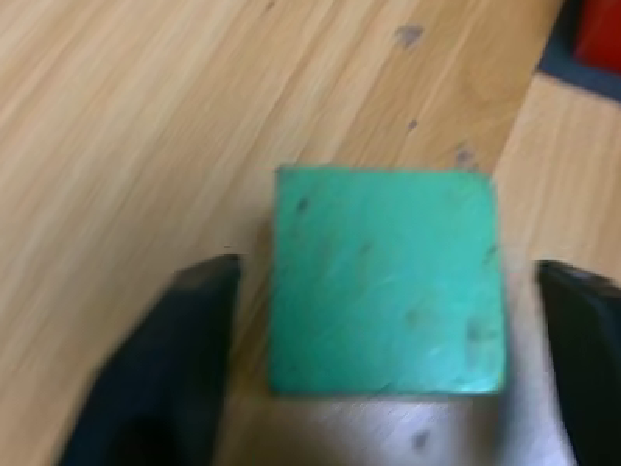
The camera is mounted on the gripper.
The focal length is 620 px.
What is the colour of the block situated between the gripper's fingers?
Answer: The block is green, with a slight teal tint.
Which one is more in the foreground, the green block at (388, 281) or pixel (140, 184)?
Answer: green block at (388, 281)
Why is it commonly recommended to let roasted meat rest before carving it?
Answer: Resting allows the juices to redistribute and settle, so that less liquid is lost when the meat is carved.
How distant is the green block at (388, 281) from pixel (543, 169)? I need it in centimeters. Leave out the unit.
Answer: 7.1
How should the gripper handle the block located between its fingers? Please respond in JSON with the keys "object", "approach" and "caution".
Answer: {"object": "block between the fingers", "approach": "Lower the fingers so that they straddle the block, close them evenly on two opposite sides, and then lift straight up.", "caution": "Avoid pressing the fingertips into the surface beneath the block."}
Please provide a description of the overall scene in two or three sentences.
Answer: A green block with a worn, speckled surface rests on a wooden surface, positioned between two dark gripper fingers. Part of a red object is visible in the upper right corner, next to a dark area. The image is somewhat blurry.
